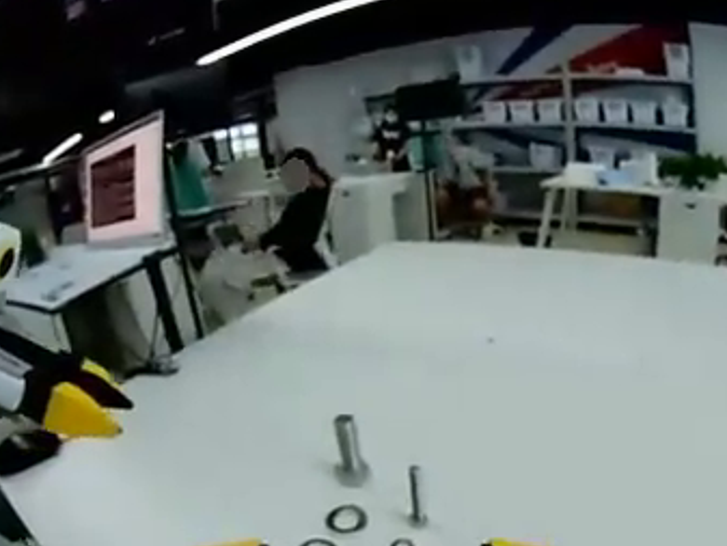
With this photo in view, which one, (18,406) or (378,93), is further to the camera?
(378,93)

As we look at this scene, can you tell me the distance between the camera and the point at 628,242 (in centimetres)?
388.7

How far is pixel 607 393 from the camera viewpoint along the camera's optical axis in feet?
1.56

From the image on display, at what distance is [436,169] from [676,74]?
3.14 m

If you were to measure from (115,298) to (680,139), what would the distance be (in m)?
5.54

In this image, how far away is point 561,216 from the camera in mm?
4559

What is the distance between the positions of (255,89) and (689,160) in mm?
5885

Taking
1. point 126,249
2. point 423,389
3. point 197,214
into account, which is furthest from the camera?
point 197,214

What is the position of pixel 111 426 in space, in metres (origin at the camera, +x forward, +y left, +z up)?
(0.238, 0.156, -0.089)

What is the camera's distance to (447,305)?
82.3 centimetres

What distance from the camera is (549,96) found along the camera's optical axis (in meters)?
4.95

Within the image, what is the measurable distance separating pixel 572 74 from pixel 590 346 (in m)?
5.29

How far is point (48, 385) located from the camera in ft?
0.73

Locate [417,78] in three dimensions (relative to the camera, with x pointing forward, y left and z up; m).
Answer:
(5.729, -0.715, 2.637)

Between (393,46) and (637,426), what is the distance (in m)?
6.26

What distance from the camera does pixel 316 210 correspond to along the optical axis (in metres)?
2.51

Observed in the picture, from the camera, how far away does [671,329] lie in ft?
2.02

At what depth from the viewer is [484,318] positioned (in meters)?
0.74

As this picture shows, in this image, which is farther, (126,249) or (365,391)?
(126,249)

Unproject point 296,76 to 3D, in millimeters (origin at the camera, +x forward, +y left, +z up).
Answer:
(6535, 1002, 3060)

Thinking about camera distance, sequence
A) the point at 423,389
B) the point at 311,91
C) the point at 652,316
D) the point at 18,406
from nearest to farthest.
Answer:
the point at 18,406 < the point at 423,389 < the point at 652,316 < the point at 311,91

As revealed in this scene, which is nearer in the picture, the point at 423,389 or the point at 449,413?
the point at 449,413

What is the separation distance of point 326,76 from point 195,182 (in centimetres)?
489.8
